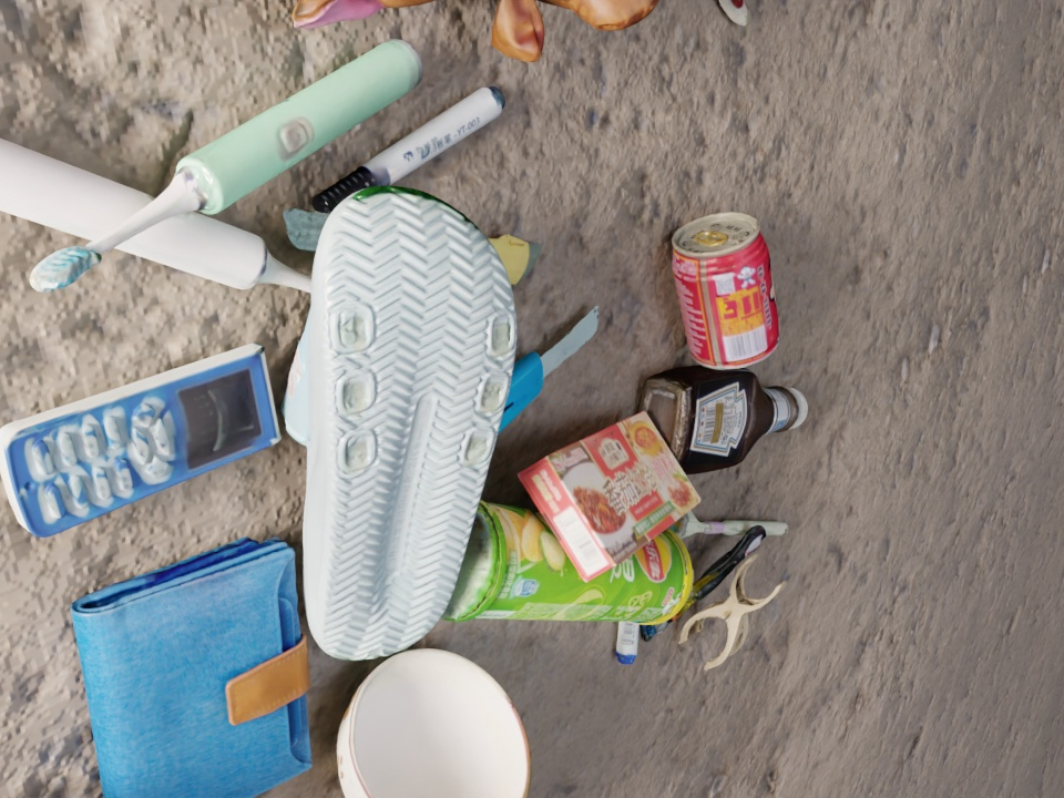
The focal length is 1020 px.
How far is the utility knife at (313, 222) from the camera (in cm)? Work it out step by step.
Edge pixels: (285, 223), (535, 262)
True size parallel to the image plane ≈ 13.4 cm
Size in pixels = √((535 - 285)² + (262 - 223)²) = 253 px
Depth = focal length · true size / size in pixels = 1020 · 13.4 / 253 = 54.0 cm
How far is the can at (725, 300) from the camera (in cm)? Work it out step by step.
Edge pixels: (711, 214), (739, 368)
True size parallel to the image plane ≈ 11.1 cm
Size in pixels = √((739 - 711)² + (368 - 214)²) = 157 px
Depth = focal length · true size / size in pixels = 1020 · 11.1 / 157 = 72.1 cm
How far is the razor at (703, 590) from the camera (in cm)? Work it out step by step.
Edge pixels: (642, 639), (764, 528)
True size parallel to the image plane ≈ 13.2 cm
Size in pixels = √((764 - 642)² + (639 - 528)²) = 165 px
Depth = focal length · true size / size in pixels = 1020 · 13.2 / 165 = 81.6 cm
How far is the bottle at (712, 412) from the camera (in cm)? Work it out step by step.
Edge pixels: (637, 408), (808, 408)
True size parallel to the image plane ≈ 13.2 cm
Size in pixels = 808 - 637 = 171 px
Depth = focal length · true size / size in pixels = 1020 · 13.2 / 171 = 78.7 cm
